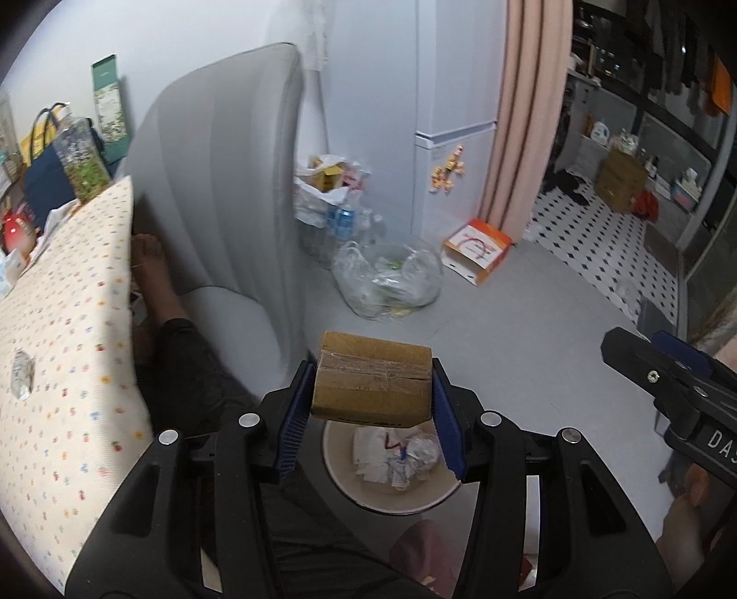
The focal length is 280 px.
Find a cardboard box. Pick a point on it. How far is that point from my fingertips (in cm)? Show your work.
Where the fingertips would meet: pixel (367, 368), depth: about 13.1 cm
Cardboard box: pixel (369, 381), depth: about 10.1 cm
Forward = object depth - fingertip depth = 10.1 - 13.1 = -3.0 cm
Right of the fingertips: about 0.1 cm
Down from the fingertips: about -0.3 cm
Distance = sqrt(forward^2 + right^2 + down^2) = sqrt((-3.0)^2 + 0.1^2 + (-0.3)^2) = 3.0 cm
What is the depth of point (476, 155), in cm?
92.8
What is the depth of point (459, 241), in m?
1.127
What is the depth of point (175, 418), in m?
0.284
